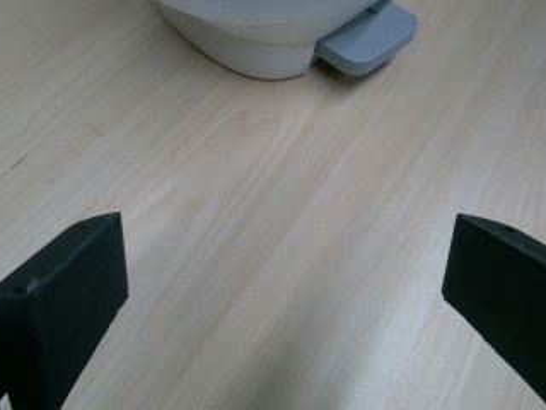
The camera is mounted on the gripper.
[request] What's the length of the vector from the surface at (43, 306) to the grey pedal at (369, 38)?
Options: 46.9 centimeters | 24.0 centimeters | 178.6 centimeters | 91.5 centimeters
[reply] 24.0 centimeters
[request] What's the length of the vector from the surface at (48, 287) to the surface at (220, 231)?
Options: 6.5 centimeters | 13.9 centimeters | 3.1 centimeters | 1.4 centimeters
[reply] 13.9 centimeters
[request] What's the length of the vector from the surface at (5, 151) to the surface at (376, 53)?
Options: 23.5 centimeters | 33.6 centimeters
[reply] 23.5 centimeters
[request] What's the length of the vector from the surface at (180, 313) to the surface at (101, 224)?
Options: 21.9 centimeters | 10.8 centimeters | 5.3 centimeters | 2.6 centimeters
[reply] 10.8 centimeters
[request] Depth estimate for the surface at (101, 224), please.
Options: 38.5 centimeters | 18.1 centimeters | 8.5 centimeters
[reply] 8.5 centimeters
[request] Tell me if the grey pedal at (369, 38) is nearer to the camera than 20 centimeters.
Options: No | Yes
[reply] No
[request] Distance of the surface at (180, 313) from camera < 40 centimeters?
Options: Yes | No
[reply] Yes
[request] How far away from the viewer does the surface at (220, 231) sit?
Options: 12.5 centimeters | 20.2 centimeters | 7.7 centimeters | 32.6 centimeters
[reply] 20.2 centimeters
